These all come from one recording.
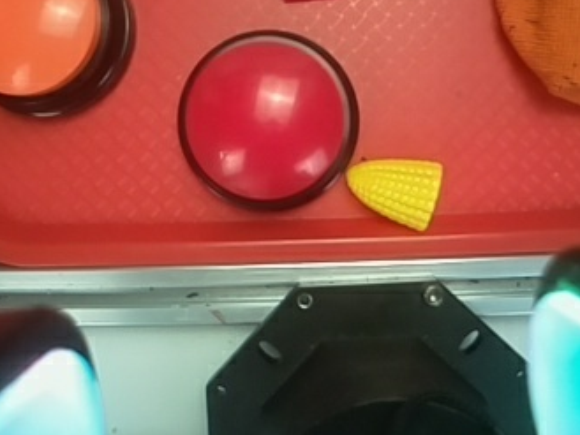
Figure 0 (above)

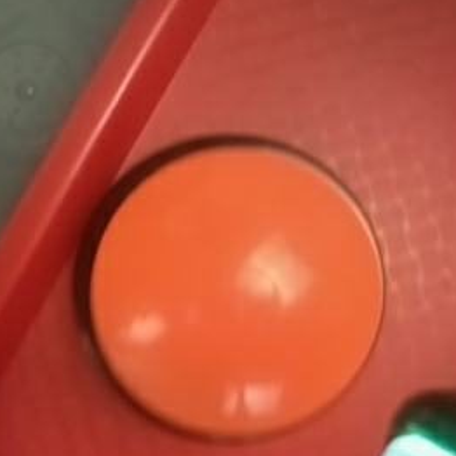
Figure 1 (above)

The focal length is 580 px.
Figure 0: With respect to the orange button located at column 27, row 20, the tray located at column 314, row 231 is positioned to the right in the frame.
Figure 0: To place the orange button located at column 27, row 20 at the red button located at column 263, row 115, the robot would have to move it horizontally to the right in the image.
